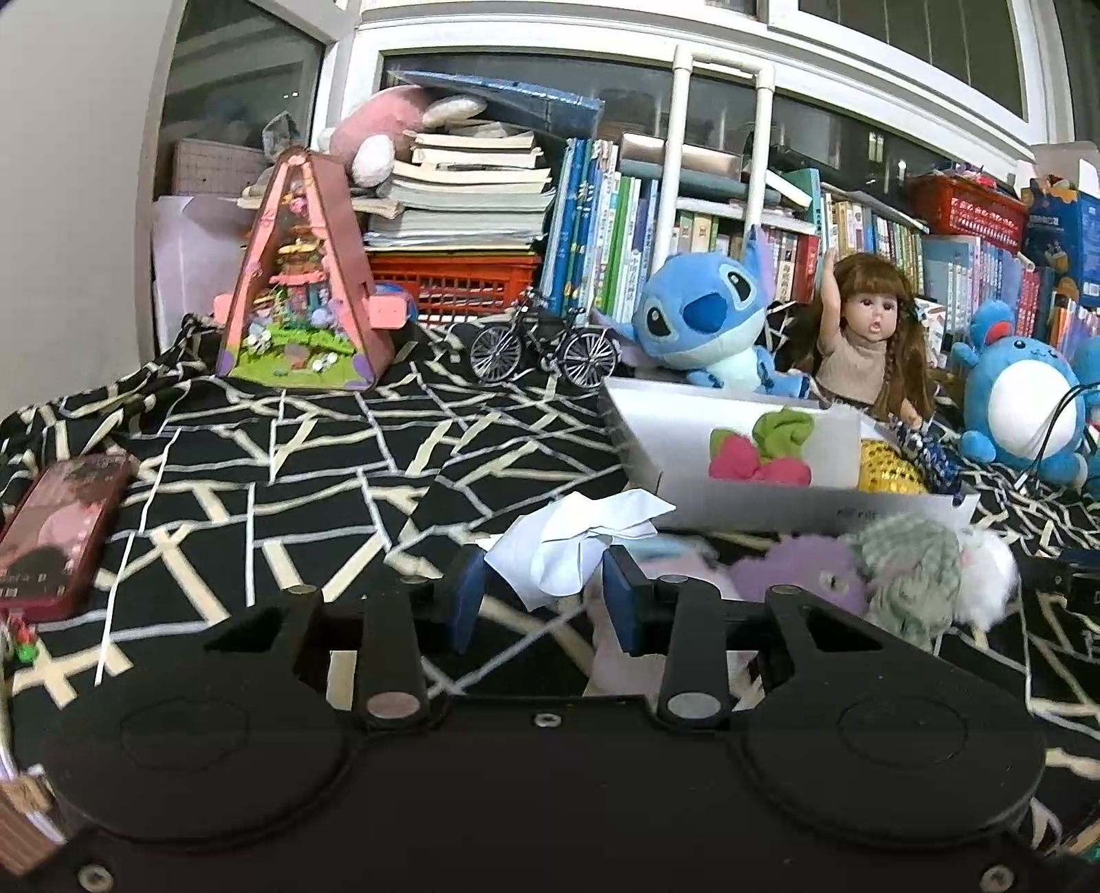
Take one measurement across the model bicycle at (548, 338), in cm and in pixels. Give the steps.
Physical span ≈ 16.5 cm
Edges: (477, 334), (617, 343)
Span in pixels = √((617 − 477)² + (343 − 334)²) = 140 px
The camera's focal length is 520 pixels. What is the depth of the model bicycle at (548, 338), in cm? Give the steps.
Distance from the camera = focal length × physical span ÷ span in pixels = 520 × 16.5 ÷ 140 = 61.3 cm
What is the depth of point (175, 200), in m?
0.43
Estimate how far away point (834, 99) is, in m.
0.65
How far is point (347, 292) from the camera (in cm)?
46.3
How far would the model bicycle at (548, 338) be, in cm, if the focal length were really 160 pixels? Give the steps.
Distance from the camera = focal length × physical span ÷ span in pixels = 160 × 16.5 ÷ 140 = 18.9 cm
